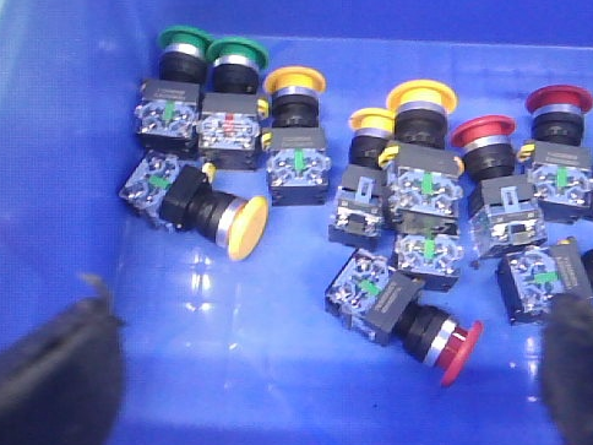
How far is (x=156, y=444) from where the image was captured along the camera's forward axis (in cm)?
31.9

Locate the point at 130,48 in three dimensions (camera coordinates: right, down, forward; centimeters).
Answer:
(-9.6, -10.1, 35.2)

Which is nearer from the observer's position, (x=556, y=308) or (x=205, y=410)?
(x=556, y=308)

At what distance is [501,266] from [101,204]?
0.218 m

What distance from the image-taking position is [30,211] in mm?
249

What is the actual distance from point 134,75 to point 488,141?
0.211m

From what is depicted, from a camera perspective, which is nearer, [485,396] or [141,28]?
[485,396]

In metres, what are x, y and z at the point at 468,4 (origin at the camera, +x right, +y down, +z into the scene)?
(0.108, -0.137, 0.369)

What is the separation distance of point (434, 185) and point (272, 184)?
93 mm

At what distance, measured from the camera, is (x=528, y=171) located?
0.342 m

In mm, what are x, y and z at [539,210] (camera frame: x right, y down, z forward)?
(133, -7, 324)

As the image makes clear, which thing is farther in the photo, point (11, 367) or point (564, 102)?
point (564, 102)

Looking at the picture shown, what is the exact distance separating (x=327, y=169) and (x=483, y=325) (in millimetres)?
119

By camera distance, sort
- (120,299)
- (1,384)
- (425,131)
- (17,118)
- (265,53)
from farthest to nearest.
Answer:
1. (265,53)
2. (120,299)
3. (425,131)
4. (17,118)
5. (1,384)

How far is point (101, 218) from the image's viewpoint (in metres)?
0.319

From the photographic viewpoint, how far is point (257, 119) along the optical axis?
35.5cm

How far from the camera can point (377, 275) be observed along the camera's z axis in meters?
0.322

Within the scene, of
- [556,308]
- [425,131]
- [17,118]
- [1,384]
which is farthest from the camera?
[425,131]

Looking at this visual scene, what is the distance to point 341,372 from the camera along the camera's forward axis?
326mm

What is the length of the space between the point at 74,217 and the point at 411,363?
0.615ft

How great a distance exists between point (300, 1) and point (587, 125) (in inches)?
7.75

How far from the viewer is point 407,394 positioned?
32.1cm

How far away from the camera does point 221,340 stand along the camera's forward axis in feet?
1.103
